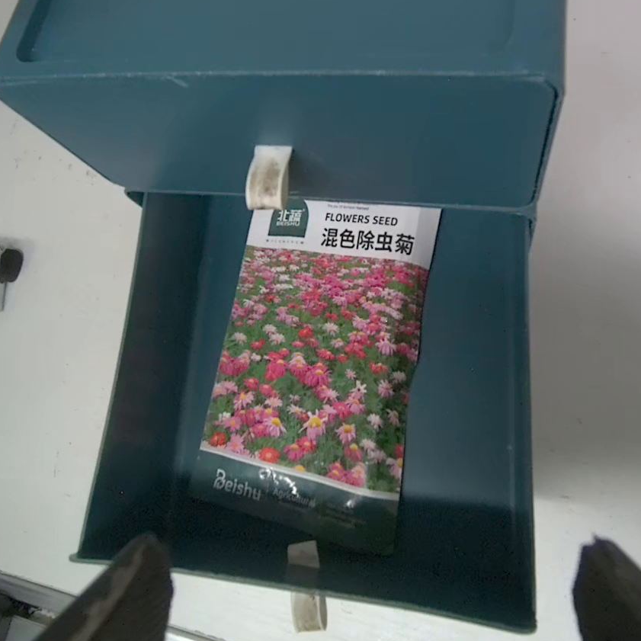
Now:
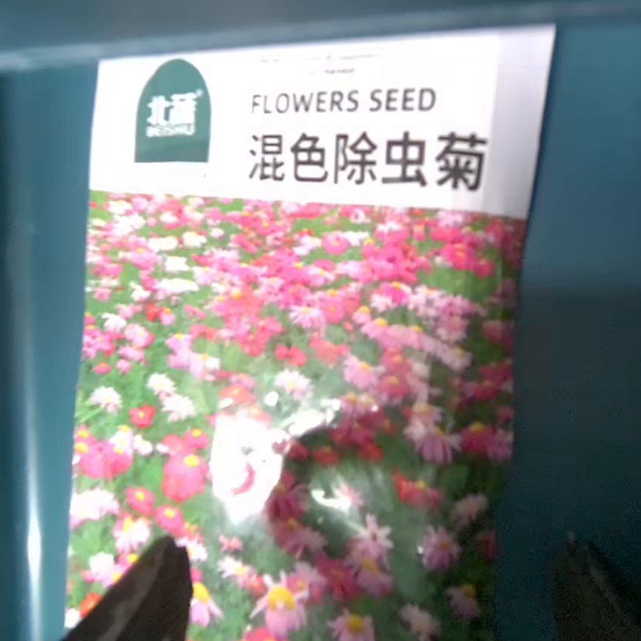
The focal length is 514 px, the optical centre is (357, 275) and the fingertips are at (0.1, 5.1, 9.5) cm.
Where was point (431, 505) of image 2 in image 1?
[383, 372]
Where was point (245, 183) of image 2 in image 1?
[319, 246]
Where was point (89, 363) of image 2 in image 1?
[233, 321]
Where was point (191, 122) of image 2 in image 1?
[298, 221]
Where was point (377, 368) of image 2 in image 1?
[366, 320]
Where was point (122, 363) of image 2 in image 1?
[250, 321]
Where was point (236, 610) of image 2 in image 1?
[293, 429]
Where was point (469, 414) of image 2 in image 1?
[400, 338]
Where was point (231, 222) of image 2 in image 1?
[311, 262]
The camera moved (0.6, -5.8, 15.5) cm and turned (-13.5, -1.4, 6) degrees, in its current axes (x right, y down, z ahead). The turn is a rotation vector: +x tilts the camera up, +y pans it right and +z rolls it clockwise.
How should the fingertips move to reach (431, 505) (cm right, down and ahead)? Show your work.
Same point in image 1: (383, 372)
Lens distortion: small
Corrected for the turn = (383, 372) rotated by (13.5, 1.4, -6) degrees = (399, 246)
Shift in y = 246 − 505 = -259 px
Pixels from centre = 246 − 275 = -29 px
Depth = (focal length × move down − pixels from centre × move ahead) / shift = (514 × (-5.8) − (-29) × 15.5) / (-259) = (-2981.2 − (-449.5)) / (-259) = -2531.7 / (-259) = 9.8 cm
Right of the camera ≈ 1.4 cm
Down from the camera ≈ 4.1 cm
Offset = (right, down, depth) − fingertips = (1.4, 4.1, 9.8) − (0.1, 5.1, 9.5) = (1.3, -1.0, 0.3) cm
Between the fingers? maybe
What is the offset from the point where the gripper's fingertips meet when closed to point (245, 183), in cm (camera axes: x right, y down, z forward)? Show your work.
Same point in image 1: (319, 246)
Lens distortion: small
Corrected for the turn = (319, 246) rotated by (13.5, 1.4, -6) degrees = (321, 125)
Shift in x = 321 − 245 = 76 px
Pixels from centre = 321 − 357 = -36 px
Depth = (focal length × move right − pixels from centre × move ahead) / shift = (514 × 0.6 − (-36) × 15.5) / 76 = (308.4 − (-558)) / 76 = 866.4 / 76 = 11.4 cm
Right of the camera = (x − centre x) × depth / focal length = (245 − 357) × 11.4 / 514 = -2.5 cm
Down from the camera = (y − centre y) × depth / focal length = (183 − 275) × 11.4 / 514 = -2.0 cm
Offset = (right, down, depth) − fingertips = (-2.5, -2.0, 11.4) − (0.1, 5.1, 9.5) = (-2.6, -7.1, 1.9) cm
Between the fingers? no
